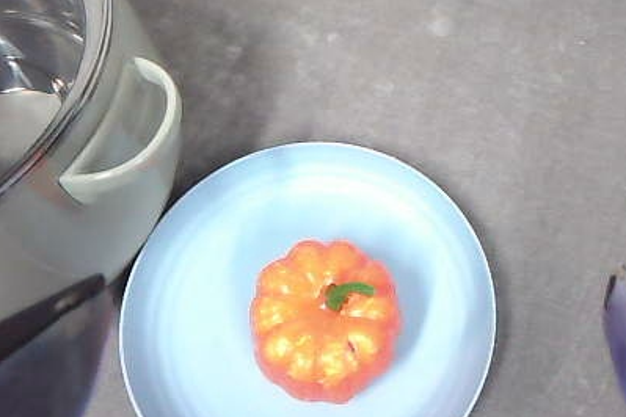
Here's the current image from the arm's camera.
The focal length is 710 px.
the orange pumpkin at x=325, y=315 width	7.3 cm.
